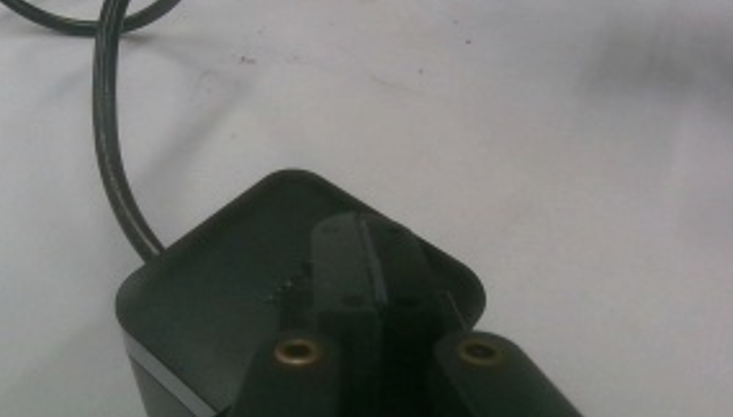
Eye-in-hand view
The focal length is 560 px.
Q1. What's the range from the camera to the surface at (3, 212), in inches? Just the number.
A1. 7.2

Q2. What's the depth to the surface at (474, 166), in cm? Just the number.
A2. 24.4

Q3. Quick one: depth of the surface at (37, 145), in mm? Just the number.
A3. 208

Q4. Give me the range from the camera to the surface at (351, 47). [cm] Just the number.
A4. 29.5

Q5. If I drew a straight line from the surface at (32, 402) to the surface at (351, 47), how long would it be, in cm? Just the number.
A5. 22.2

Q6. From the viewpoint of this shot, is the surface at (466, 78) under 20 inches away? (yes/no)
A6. yes

